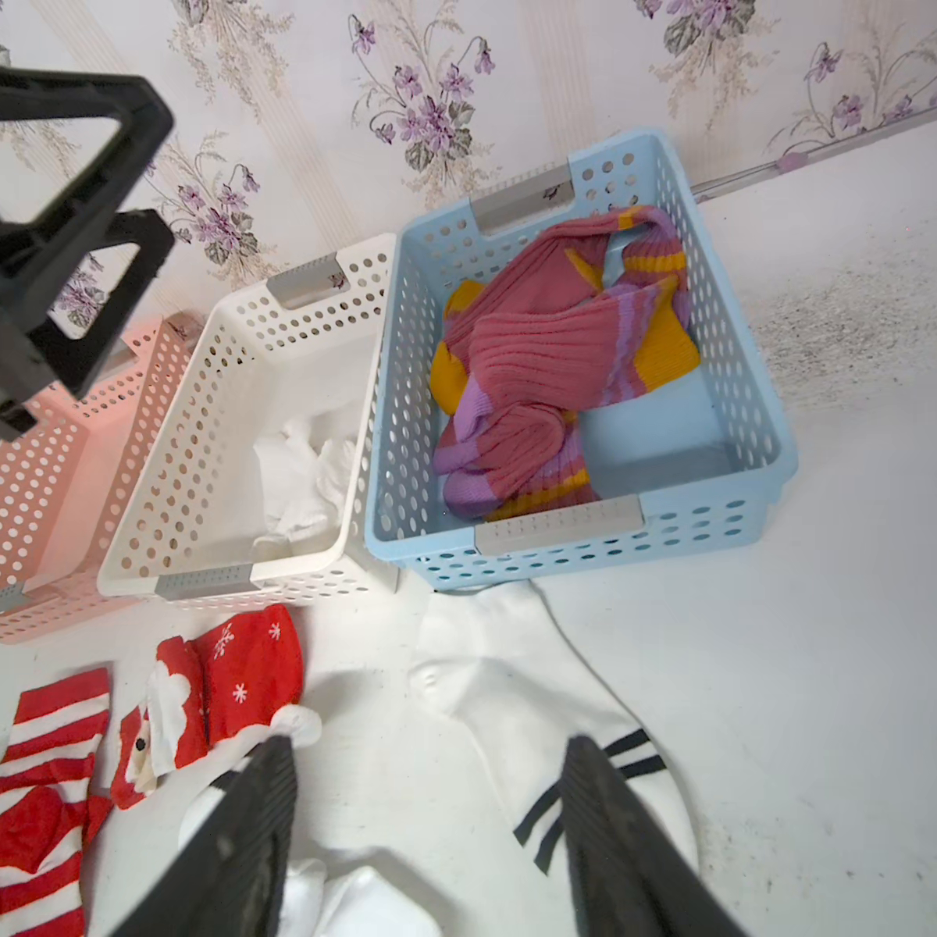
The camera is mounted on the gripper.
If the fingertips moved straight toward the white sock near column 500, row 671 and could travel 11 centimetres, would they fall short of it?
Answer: Yes
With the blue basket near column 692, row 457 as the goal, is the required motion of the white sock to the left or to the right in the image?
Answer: Right
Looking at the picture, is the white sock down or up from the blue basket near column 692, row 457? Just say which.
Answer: Down
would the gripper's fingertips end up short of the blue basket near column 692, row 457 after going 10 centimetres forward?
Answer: Yes
